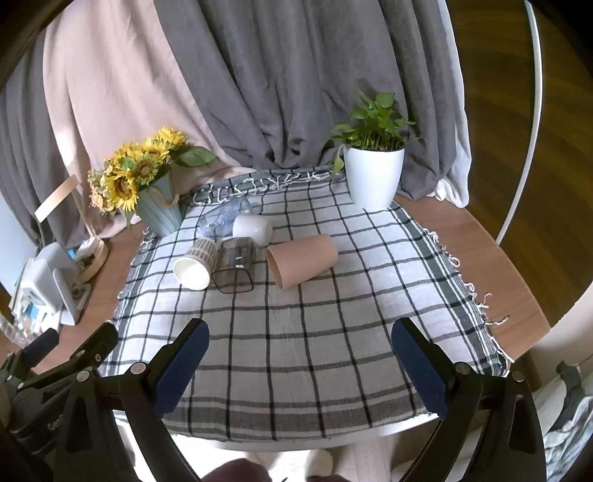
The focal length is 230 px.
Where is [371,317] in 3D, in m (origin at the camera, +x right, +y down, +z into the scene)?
(0.109, 0.095, 0.325)

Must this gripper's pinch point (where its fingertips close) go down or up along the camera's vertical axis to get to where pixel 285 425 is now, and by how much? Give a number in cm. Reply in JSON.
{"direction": "down", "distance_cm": 17.7}

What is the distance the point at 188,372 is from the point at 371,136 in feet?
1.71

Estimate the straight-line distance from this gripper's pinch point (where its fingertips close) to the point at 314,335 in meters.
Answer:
0.21

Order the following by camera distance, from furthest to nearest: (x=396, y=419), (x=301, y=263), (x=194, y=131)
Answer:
(x=194, y=131)
(x=301, y=263)
(x=396, y=419)

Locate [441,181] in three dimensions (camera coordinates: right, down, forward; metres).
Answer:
(0.386, -0.199, 0.510)

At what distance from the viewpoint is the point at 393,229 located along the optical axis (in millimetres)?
458

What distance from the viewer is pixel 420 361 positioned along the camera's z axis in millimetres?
74

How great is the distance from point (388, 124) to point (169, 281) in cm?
54.9

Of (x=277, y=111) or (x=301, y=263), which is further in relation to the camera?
(x=277, y=111)

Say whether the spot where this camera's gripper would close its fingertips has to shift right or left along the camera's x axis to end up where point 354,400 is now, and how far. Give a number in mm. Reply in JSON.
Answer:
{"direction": "right", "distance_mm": 69}

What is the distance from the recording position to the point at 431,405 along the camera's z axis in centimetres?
6.1

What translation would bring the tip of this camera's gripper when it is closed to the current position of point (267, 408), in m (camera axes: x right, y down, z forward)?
(-0.043, 0.162, 0.117)

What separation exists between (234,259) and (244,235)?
0.07 metres

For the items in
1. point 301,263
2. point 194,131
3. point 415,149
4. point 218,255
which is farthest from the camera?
point 194,131

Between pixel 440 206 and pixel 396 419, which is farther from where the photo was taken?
pixel 440 206

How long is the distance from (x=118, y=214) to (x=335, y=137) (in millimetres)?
791

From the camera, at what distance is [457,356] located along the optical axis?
25.0 centimetres

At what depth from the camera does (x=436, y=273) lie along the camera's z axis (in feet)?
1.19

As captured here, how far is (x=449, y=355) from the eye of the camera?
25.5 centimetres

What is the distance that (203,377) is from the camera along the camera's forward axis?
11.06 inches

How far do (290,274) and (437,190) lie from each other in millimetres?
469

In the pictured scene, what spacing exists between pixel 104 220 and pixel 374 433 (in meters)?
0.99

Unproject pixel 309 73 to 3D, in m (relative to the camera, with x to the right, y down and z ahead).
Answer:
(0.023, -0.412, 0.398)

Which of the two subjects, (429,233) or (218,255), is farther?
(429,233)

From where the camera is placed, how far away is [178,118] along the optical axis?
0.46 meters

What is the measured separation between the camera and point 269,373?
0.923ft
